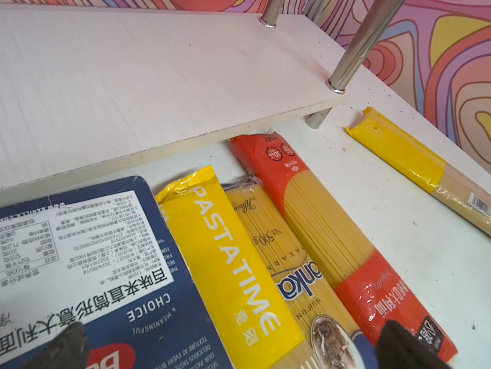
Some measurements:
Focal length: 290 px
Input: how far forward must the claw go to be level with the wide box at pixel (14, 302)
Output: 36 millimeters.
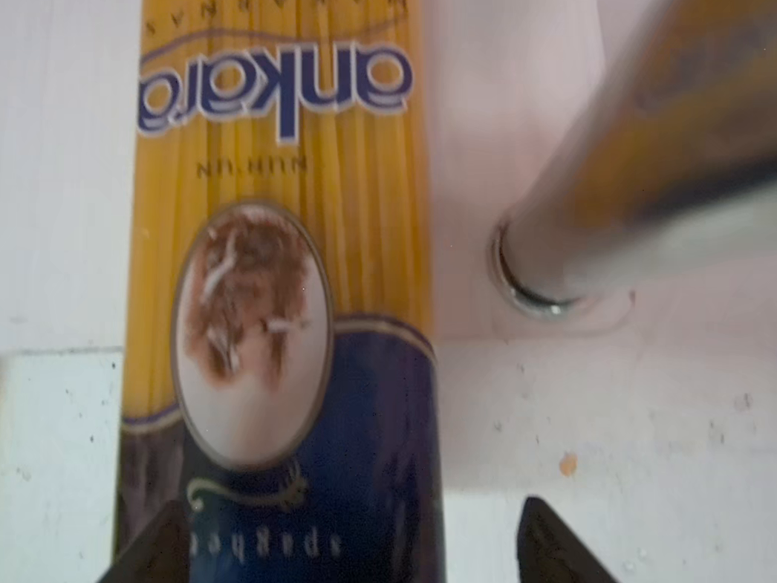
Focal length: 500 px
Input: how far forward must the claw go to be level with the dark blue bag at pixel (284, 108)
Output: 64 millimeters.
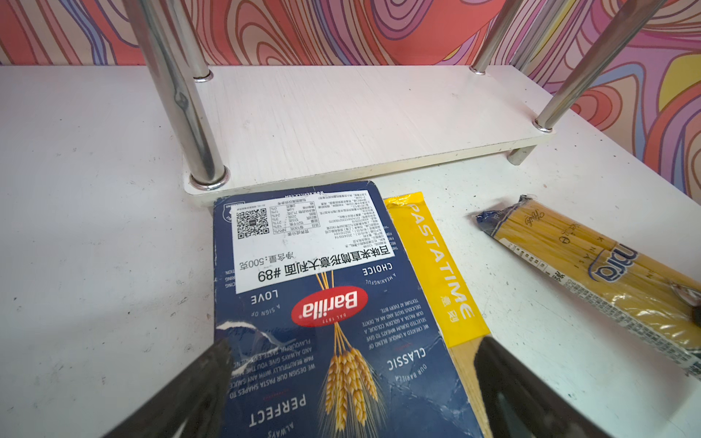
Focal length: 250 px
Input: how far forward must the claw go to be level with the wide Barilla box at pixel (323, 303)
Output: 56 millimeters.
